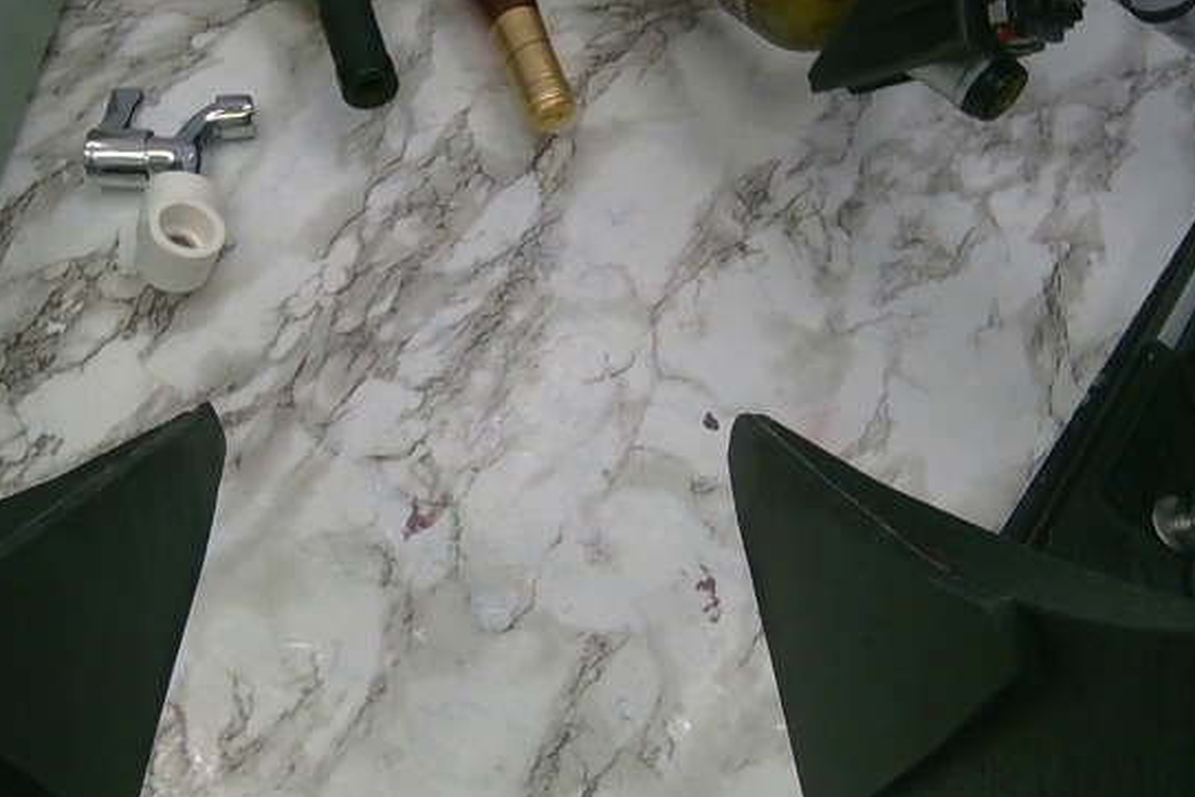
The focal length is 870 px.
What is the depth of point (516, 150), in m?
0.48
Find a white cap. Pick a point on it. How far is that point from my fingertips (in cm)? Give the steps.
Where the fingertips would meet: at (474, 435), depth: about 14.9 cm
White cap: at (181, 236), depth: about 39.8 cm
Forward = object depth - fingertip depth = 39.8 - 14.9 = 24.9 cm
Right of the fingertips: about -14.7 cm
Down from the fingertips: about -6.0 cm
Distance = sqrt(forward^2 + right^2 + down^2) = sqrt(24.9^2 + (-14.7)^2 + (-6.0)^2) = 29.5 cm
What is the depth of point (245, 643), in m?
0.36
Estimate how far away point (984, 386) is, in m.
0.45
